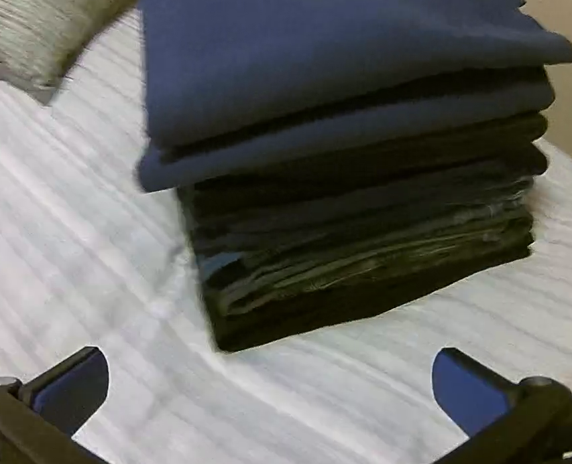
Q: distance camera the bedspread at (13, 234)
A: 47.0 cm
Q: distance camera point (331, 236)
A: 39.2 cm
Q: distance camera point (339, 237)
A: 39.4 cm
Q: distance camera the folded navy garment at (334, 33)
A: 30.4 cm
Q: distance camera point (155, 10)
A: 38.9 cm
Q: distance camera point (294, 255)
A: 39.1 cm
